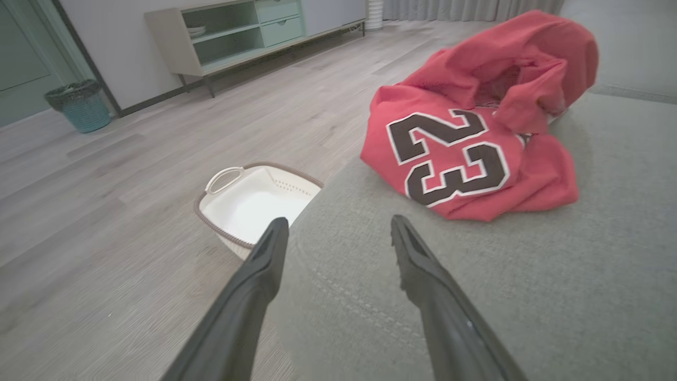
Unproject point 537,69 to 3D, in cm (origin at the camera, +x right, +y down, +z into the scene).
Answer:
(15.2, -10.1, 19.1)

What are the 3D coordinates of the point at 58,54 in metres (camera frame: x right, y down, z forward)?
(-1.981, -1.045, 1.691)

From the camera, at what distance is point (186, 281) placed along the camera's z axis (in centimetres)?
63.4

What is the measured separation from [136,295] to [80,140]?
1.394 m

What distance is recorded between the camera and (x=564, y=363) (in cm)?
13.8

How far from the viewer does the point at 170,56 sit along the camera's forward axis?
1.609 metres

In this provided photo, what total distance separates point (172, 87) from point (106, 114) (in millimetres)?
452

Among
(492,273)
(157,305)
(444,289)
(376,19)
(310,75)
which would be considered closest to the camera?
(444,289)

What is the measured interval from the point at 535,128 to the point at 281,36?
219.2 centimetres

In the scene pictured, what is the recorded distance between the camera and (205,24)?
5.298 feet

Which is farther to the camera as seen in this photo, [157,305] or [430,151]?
[157,305]

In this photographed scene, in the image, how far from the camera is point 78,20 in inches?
50.19

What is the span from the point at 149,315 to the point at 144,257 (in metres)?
0.203

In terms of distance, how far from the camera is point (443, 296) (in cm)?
6.8

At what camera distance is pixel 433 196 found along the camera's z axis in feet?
0.700

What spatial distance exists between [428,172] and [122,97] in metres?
2.073

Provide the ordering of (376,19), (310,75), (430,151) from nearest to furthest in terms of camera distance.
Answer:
(430,151), (310,75), (376,19)

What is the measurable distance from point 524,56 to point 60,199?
1487 mm

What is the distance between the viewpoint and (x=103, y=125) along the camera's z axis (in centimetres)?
151.9

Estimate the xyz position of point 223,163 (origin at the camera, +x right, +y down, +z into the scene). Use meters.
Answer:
(-0.464, -0.155, 1.037)

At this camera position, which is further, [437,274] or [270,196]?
[270,196]

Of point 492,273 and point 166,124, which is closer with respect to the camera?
point 492,273

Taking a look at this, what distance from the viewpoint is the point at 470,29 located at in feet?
8.530
